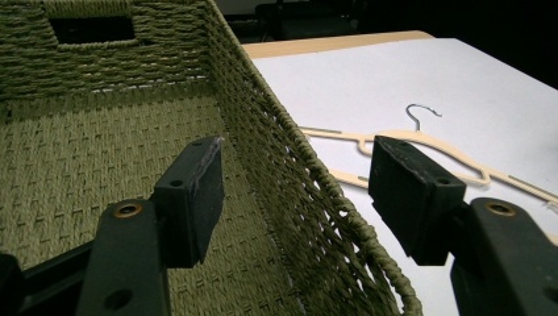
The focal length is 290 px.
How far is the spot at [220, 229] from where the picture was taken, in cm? about 25.2 cm
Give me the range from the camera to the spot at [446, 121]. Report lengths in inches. about 16.6 in
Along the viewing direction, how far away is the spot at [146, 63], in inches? about 14.7 in
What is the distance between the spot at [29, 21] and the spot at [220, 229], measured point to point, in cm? about 29.6 cm
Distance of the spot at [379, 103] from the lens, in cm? about 43.6 cm
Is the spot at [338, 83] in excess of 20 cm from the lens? yes
